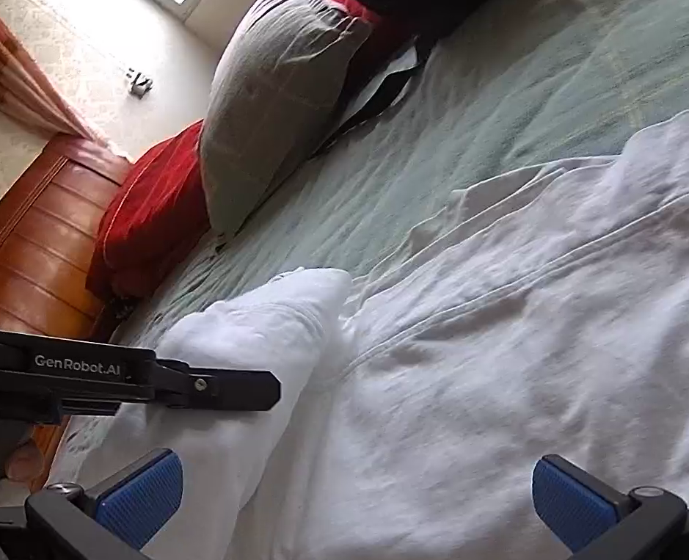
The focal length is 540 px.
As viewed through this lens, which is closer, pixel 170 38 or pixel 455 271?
pixel 455 271

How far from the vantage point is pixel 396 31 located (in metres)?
0.72

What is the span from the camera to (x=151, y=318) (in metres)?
1.10

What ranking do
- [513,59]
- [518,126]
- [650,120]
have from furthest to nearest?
[513,59] > [518,126] > [650,120]

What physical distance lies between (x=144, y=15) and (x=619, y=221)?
2.84 metres

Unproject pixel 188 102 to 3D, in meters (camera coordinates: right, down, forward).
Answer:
(-0.720, -0.834, 2.392)

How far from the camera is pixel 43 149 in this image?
67.34 inches

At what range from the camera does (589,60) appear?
12.79 inches

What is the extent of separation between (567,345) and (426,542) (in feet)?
0.31

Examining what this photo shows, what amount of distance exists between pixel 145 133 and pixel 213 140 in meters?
1.45

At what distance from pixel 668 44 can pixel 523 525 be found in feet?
0.93

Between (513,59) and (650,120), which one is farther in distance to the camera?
(513,59)

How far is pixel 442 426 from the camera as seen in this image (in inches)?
9.02

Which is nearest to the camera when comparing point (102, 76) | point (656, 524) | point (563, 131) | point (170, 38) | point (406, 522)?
point (656, 524)

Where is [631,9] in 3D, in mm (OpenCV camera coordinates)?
(204, -202, 323)

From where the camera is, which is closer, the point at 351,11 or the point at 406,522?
the point at 406,522

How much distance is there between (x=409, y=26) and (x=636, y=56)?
1.317 ft

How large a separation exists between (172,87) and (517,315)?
2485mm

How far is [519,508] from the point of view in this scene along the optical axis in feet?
0.57

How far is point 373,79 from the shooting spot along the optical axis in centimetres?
75.6

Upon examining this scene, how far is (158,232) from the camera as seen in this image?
1169 millimetres

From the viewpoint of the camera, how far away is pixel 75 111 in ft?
5.86

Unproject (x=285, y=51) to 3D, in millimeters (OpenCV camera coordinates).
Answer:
(-90, -344, 772)
